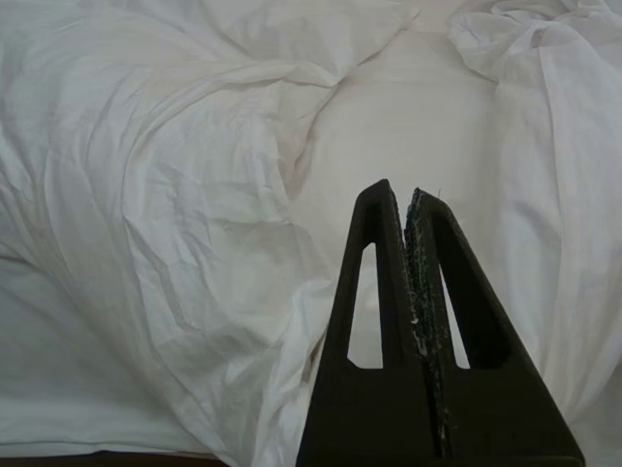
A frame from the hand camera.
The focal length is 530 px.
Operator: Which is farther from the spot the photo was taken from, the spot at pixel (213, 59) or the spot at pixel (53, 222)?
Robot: the spot at pixel (213, 59)
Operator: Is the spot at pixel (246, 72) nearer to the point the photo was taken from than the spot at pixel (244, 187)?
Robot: no
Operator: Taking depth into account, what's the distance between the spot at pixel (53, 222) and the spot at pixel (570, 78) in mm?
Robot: 382 millimeters
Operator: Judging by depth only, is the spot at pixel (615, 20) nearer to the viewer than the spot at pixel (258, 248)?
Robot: no
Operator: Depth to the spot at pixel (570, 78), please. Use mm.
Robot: 363 millimeters
